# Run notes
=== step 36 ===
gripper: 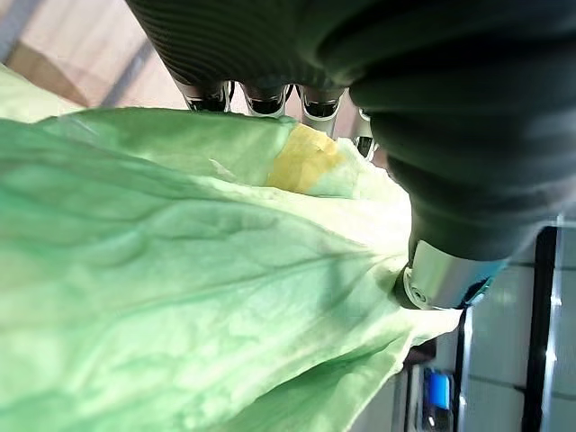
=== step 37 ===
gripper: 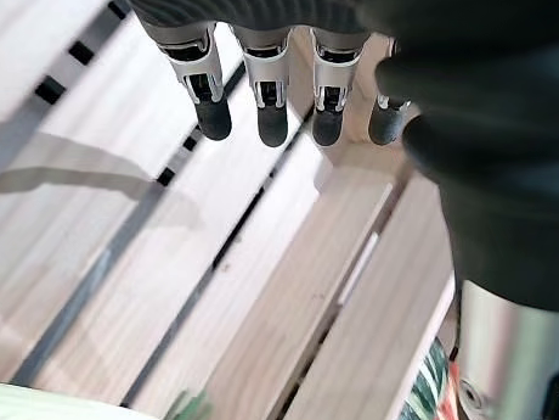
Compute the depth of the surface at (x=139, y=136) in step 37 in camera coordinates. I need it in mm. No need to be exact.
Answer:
Around 231 millimeters
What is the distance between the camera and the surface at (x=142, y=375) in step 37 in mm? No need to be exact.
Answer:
Around 282 millimeters
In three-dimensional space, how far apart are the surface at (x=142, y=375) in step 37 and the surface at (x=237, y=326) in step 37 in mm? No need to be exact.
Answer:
Around 83 millimeters
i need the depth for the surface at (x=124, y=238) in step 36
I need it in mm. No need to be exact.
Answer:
Around 85 millimeters
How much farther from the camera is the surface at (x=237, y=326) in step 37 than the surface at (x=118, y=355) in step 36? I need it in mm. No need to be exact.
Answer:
256 millimeters
